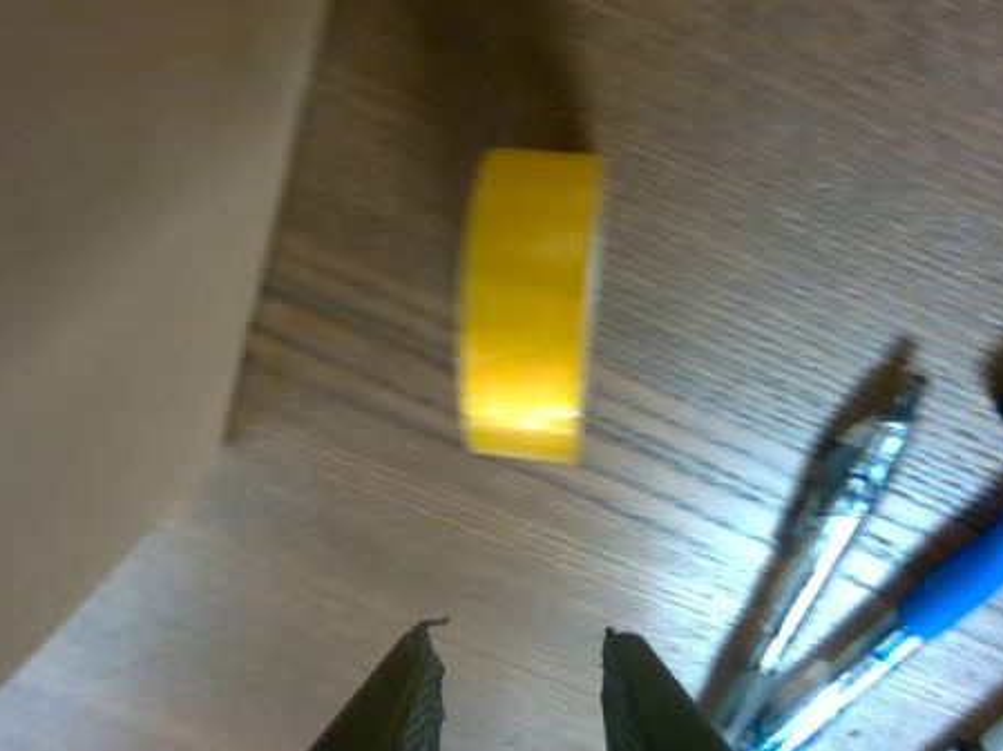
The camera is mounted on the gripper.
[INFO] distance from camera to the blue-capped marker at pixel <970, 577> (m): 0.169
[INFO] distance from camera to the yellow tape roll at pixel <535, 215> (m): 0.113
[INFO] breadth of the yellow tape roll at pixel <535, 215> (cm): 2.0
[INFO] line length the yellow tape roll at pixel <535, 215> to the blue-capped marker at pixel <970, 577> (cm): 13.7
